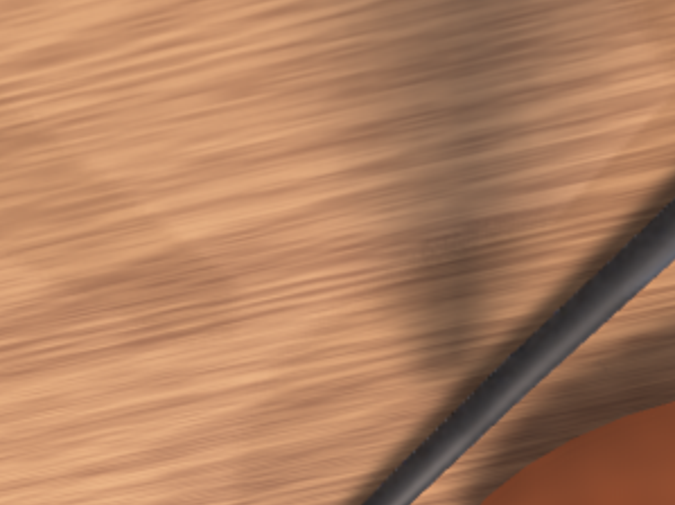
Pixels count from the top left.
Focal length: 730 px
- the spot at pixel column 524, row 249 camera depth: 10.2cm
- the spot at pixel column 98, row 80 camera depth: 9.2cm
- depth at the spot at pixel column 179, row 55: 9.0cm
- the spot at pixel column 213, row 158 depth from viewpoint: 9.7cm
